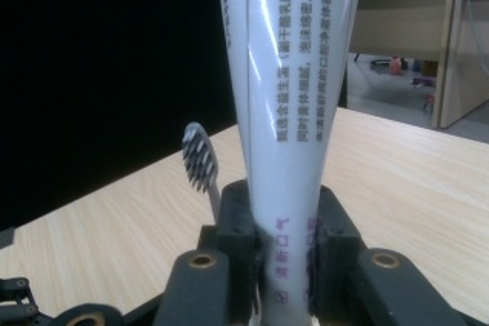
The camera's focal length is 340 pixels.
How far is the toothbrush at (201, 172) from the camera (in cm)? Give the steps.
Actual size ≈ 1.4 cm
Endpoints: (188, 175), (217, 169)
Size in pixels = √((217 - 188)² + (175 - 169)²) = 30 px
Distance from the camera = focal length × actual size / size in pixels = 340 × 1.4 / 30 = 15.9 cm
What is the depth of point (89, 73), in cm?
53.2
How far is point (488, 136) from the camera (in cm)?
165.8
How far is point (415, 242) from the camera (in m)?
0.306
